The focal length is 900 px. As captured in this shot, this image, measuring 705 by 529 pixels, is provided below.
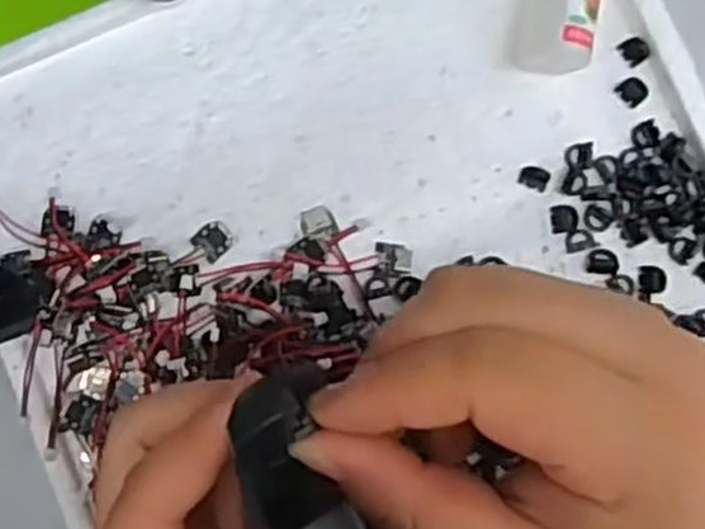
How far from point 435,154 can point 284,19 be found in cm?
7.7

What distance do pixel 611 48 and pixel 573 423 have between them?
209 millimetres

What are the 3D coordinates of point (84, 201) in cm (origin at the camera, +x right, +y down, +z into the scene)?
(-10.2, -2.4, 32.9)

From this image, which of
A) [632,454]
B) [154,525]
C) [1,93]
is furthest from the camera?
[1,93]

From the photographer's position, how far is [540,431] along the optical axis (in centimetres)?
18.8

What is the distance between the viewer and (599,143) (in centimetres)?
35.3

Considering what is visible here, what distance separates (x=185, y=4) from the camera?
33.4 centimetres

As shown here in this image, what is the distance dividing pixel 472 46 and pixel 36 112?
0.553 feet

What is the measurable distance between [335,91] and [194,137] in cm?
5.6

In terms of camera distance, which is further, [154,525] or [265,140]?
[265,140]

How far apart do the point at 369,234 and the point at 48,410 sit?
0.446ft

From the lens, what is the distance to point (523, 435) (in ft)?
0.62

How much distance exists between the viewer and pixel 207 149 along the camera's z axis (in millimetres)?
336

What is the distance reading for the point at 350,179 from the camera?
1.125ft

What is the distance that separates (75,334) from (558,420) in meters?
0.20

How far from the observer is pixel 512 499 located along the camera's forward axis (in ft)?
0.69

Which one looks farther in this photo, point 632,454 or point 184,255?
point 184,255

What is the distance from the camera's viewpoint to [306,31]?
34.3 cm

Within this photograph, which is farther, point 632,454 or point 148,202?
point 148,202

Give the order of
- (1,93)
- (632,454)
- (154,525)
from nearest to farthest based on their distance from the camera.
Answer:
(632,454) → (154,525) → (1,93)

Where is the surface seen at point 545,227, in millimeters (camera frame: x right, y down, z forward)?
(69, -14, 350)

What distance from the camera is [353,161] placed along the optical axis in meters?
0.34

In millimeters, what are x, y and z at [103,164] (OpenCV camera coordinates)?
(-95, -39, 332)
